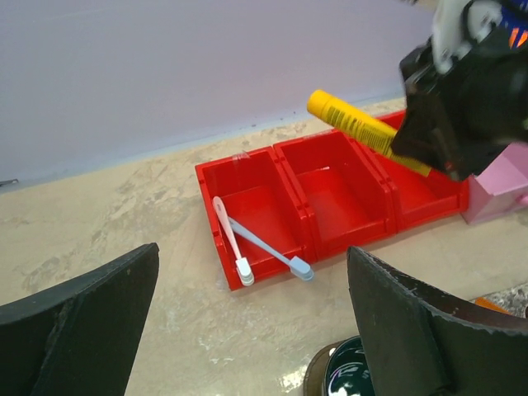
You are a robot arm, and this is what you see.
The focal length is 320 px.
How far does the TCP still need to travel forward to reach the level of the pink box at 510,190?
21.3 cm.

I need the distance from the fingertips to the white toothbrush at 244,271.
24.0 cm.

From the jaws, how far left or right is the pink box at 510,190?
Right: 33.4 cm.

